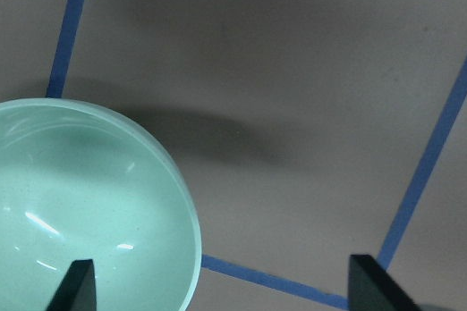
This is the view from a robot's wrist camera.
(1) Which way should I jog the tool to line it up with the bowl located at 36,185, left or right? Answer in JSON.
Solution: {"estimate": "left"}
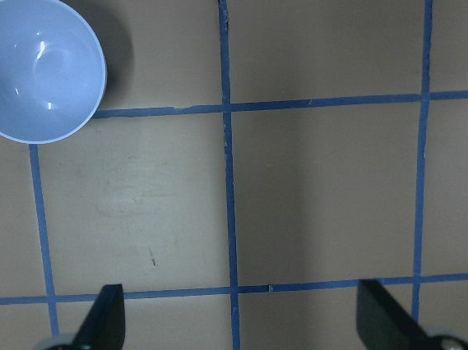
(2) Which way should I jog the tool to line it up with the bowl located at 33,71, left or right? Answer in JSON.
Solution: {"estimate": "left"}
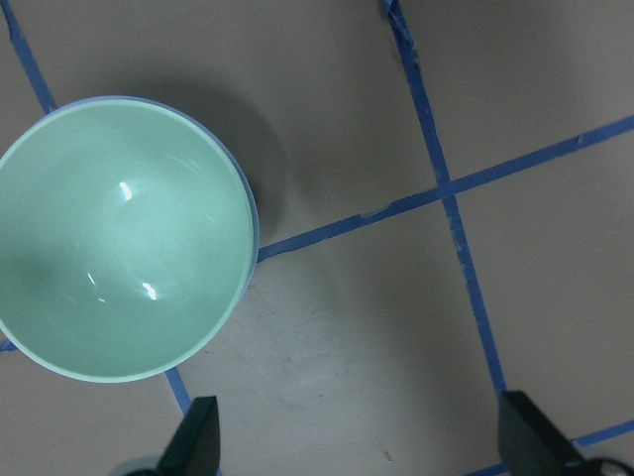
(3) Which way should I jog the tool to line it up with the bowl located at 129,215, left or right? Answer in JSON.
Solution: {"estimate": "left"}
